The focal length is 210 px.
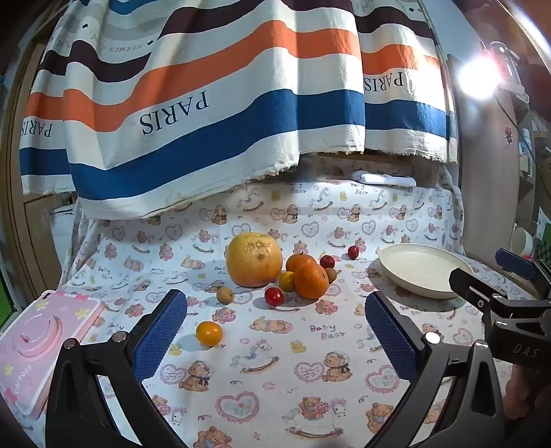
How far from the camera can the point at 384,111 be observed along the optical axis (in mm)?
371

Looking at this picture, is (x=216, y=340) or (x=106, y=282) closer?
(x=216, y=340)

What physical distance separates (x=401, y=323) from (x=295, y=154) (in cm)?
25.9

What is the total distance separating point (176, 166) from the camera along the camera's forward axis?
0.29m

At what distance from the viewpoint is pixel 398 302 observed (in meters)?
0.25

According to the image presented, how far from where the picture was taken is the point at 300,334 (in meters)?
0.21

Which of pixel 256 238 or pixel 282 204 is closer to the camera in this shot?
pixel 256 238

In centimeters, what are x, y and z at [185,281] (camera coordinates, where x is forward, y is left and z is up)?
(32.0, 14.7, -8.5)

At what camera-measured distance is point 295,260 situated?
316 mm

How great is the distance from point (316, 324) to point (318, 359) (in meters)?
0.06

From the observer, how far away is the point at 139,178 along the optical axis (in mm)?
286

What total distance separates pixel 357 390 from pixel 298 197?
1.040ft

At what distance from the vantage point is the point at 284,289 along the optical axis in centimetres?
29.3

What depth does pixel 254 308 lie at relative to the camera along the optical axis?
0.26 metres

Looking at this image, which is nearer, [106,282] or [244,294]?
[244,294]

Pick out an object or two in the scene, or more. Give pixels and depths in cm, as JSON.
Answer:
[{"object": "bear-print cloth", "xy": [276, 379], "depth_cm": 15.7}, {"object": "large yellow pomelo", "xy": [254, 260], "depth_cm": 28.4}, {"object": "small yellow-orange fruit", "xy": [209, 333], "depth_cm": 18.9}, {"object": "striped towel", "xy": [214, 103], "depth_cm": 27.9}, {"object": "cream plate", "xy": [422, 270], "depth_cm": 31.6}]

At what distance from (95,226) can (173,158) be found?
0.25m

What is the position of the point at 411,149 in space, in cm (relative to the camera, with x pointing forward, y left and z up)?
(33.5, -27.3, 16.1)
